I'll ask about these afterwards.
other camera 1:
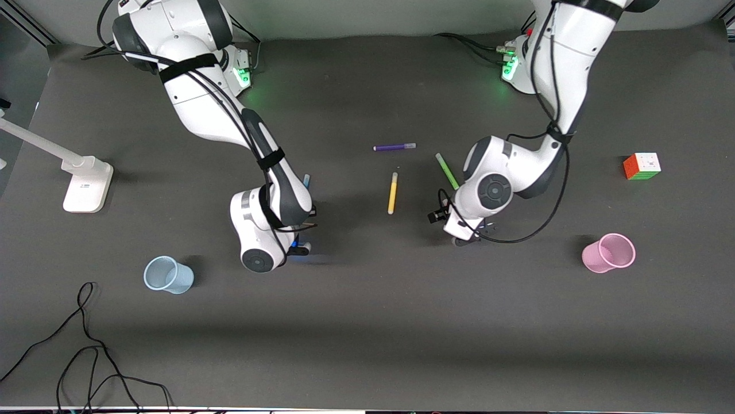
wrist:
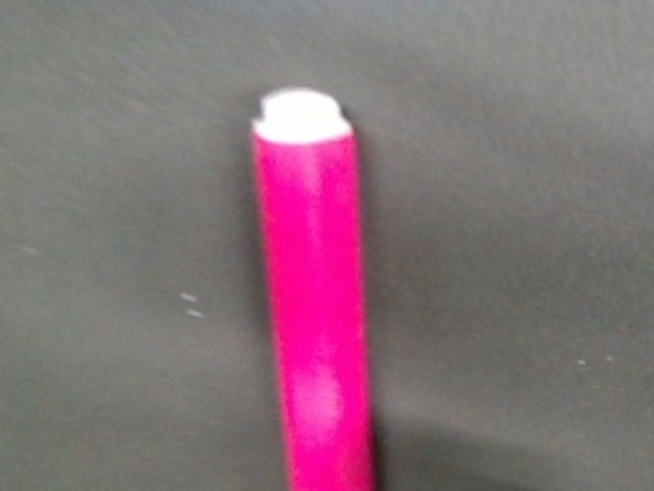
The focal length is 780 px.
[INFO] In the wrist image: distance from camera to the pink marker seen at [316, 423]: 0.142 m.
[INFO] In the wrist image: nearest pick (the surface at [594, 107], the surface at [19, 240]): The surface at [594, 107].
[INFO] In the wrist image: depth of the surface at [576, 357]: 0.142 m.
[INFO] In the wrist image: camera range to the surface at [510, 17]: 0.126 m.
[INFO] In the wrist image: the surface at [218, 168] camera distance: 0.140 m.
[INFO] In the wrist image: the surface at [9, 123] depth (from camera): 0.143 m.
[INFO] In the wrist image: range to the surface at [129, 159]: 0.142 m.
